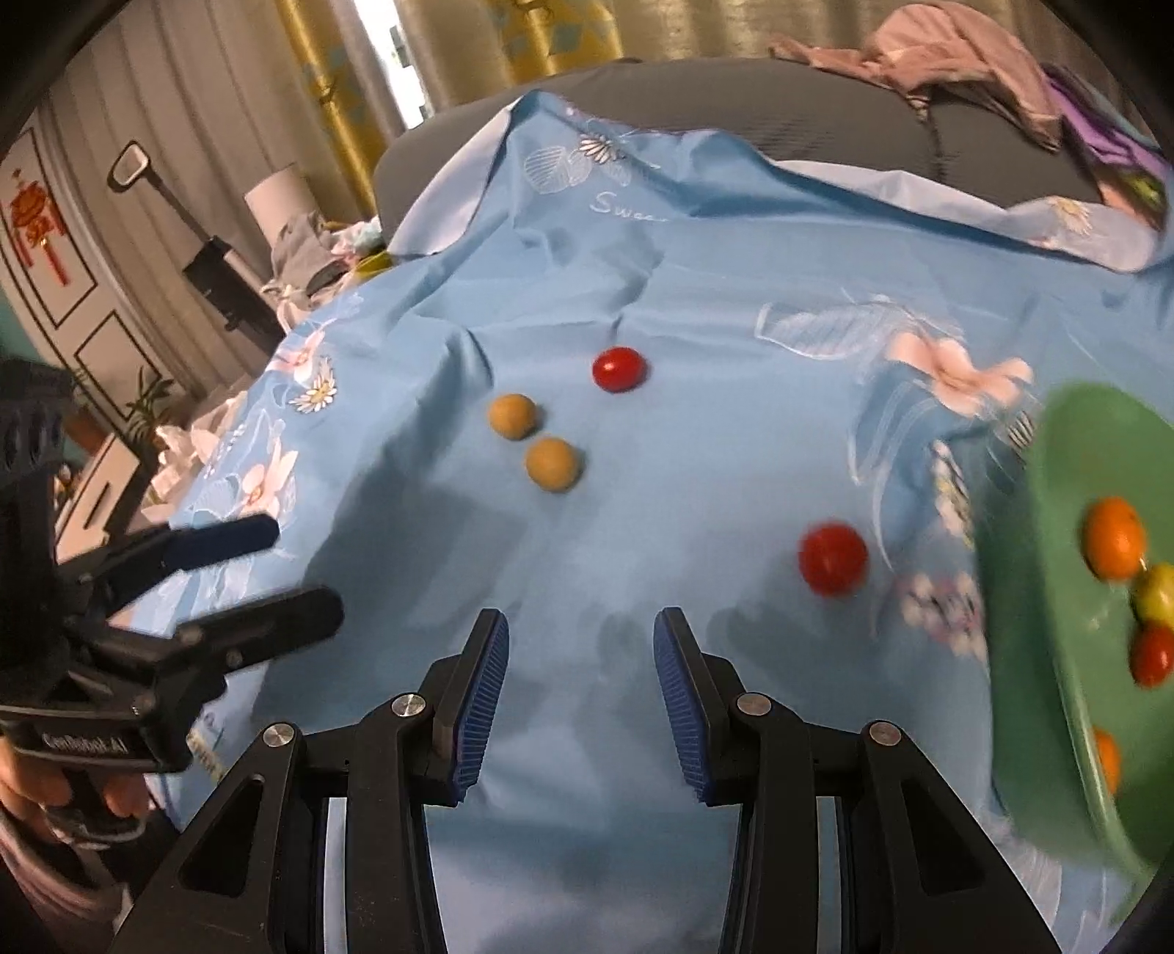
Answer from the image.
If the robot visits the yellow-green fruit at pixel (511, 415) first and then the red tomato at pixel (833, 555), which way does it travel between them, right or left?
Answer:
right
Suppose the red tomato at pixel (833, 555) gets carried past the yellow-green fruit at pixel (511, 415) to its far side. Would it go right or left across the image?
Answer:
left
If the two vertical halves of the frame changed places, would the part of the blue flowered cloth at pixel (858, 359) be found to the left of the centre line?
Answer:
yes
